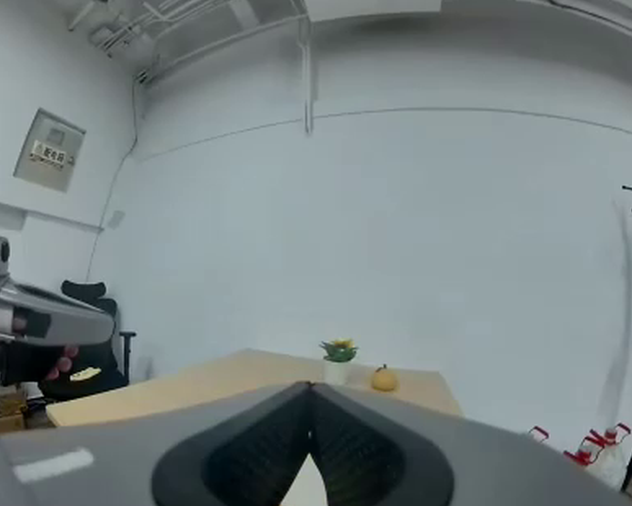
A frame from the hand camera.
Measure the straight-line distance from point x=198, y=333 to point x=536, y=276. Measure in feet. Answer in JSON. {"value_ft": 6.3}
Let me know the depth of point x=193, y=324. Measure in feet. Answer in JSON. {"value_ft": 4.8}
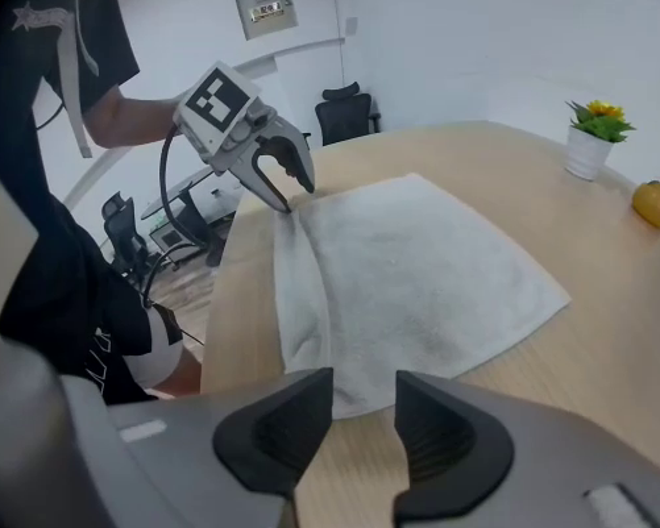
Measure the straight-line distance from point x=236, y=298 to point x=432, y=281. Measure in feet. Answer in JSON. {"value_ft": 0.7}
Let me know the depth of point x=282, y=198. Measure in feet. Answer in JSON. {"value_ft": 0.9}
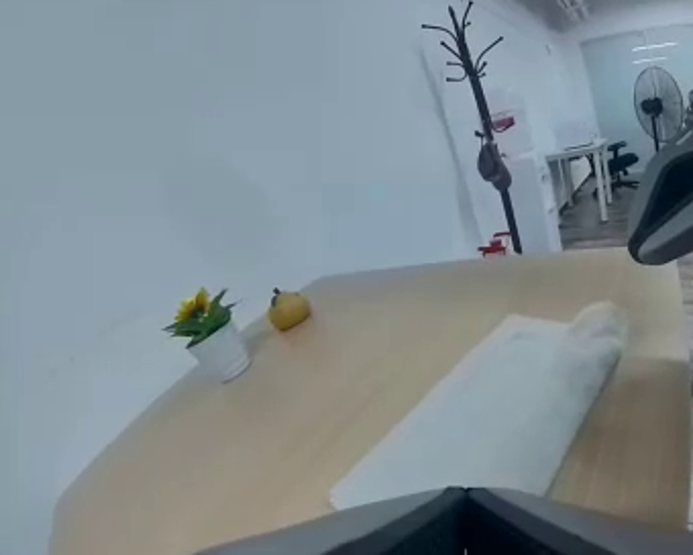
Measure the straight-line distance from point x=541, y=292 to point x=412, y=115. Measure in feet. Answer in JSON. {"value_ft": 4.7}
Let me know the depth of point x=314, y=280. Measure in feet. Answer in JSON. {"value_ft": 3.6}
